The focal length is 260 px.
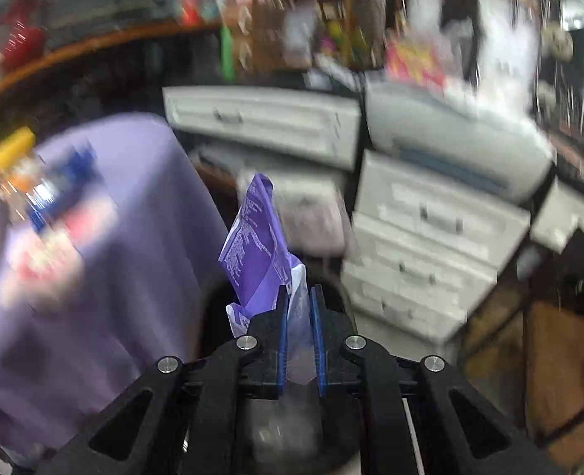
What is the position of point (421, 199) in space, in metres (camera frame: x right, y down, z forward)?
(0.292, -0.084, 0.525)

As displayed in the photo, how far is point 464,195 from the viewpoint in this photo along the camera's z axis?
17.97 inches

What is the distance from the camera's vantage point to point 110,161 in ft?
1.000

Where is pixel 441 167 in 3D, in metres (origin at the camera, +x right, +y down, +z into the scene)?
(0.304, -0.141, 0.444)

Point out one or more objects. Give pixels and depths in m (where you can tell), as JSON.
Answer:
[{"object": "brown chair", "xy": [566, 380]}, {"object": "purple plastic bag", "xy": [257, 246], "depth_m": 0.182}]

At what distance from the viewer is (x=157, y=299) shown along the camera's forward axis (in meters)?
0.258

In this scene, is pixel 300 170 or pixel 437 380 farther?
pixel 300 170

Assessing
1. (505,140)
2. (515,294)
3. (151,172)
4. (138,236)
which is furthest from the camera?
(515,294)

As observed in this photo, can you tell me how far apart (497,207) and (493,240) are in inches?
3.44

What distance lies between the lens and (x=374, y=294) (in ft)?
2.546

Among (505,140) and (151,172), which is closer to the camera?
(151,172)

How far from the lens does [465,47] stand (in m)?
0.412

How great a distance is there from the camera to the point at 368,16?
0.558 m

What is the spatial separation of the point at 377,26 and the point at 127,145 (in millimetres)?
778

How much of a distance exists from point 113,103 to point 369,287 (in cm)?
184.2

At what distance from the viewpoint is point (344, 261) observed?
0.769 m

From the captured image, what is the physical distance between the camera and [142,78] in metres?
1.307

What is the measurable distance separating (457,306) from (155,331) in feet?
2.393
